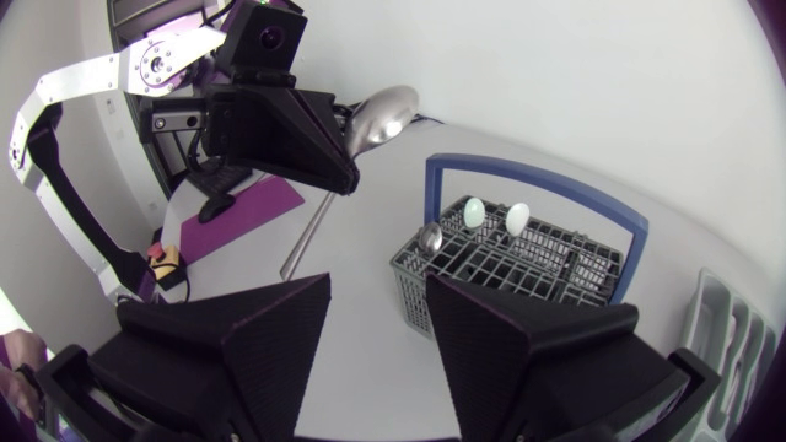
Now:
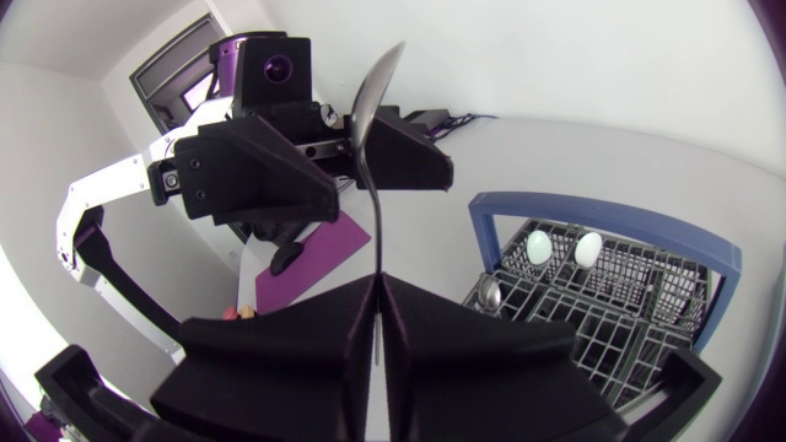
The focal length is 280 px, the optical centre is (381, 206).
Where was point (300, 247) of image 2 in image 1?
[232, 199]
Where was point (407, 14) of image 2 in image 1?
[391, 9]
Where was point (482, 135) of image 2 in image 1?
[425, 136]
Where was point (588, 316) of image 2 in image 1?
[514, 269]
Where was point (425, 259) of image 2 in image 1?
[357, 226]
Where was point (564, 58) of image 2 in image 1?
[521, 85]
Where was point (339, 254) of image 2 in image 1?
[271, 211]
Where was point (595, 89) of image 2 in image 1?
[541, 118]
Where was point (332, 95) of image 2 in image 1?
hidden
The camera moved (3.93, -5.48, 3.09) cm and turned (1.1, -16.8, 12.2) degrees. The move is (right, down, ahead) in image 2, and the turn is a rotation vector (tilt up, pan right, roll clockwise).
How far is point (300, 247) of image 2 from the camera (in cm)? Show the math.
Same point in image 1: (232, 199)
Lens distortion: too large to triangulate
Depth ≈ 76.9 cm
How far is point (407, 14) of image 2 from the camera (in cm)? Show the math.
Same point in image 1: (391, 9)
Lens distortion: too large to triangulate
Depth ≈ 81.0 cm
